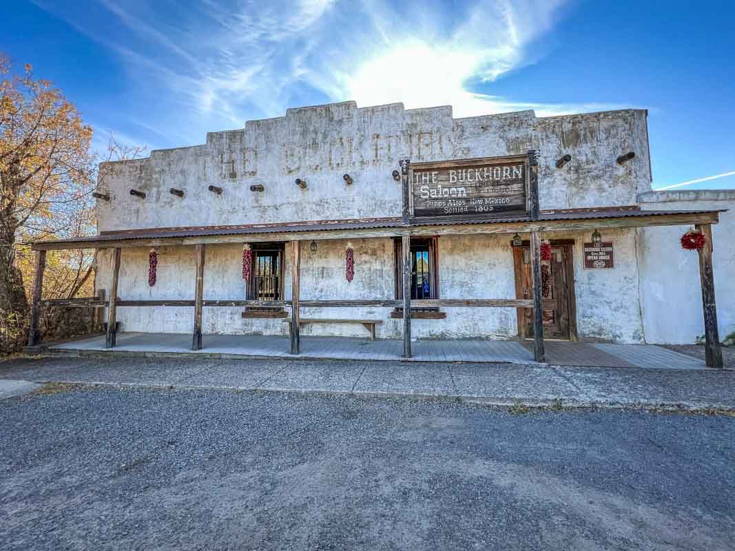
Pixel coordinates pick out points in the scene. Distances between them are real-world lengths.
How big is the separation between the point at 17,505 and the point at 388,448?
286cm

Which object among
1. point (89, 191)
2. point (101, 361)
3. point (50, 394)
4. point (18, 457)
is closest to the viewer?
point (18, 457)

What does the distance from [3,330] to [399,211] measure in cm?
958

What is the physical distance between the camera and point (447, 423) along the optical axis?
11.9ft

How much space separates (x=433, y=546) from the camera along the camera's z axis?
187cm

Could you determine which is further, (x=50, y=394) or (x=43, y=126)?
(x=43, y=126)

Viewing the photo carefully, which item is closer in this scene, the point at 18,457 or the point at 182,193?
the point at 18,457

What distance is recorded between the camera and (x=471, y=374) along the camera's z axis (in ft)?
17.0

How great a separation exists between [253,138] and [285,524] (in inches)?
372

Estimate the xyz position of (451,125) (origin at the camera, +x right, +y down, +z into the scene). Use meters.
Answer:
(2.18, -3.90, 8.19)

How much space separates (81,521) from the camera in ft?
6.96

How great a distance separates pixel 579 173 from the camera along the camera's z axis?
763 centimetres

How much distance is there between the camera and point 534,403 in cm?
408

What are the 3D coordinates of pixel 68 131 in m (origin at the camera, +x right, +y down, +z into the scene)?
(-7.87, -3.80, 8.32)

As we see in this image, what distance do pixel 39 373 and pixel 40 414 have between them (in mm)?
2463

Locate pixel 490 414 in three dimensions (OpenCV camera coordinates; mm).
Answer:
(1500, 1698, 3867)

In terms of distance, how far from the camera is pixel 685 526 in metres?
2.01

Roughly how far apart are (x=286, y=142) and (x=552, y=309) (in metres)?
8.37

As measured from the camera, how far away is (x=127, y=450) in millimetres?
3080

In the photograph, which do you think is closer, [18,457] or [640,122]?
[18,457]

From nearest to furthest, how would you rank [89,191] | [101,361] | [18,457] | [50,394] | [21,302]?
[18,457] < [50,394] < [101,361] < [21,302] < [89,191]

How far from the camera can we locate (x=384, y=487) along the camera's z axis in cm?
245

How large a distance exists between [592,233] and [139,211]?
12462 millimetres
